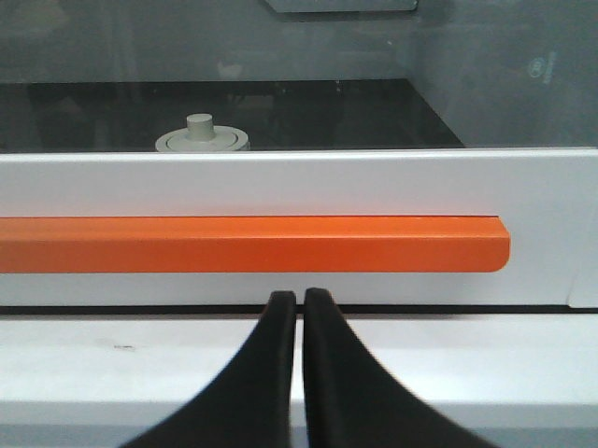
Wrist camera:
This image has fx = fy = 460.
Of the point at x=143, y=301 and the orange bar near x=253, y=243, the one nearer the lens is the orange bar near x=253, y=243.
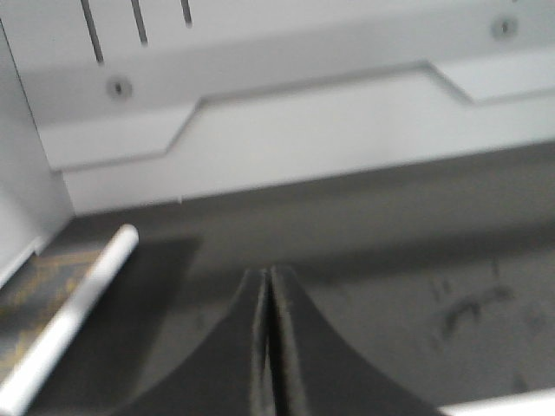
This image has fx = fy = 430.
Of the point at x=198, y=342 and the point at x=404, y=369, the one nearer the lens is the point at x=404, y=369.
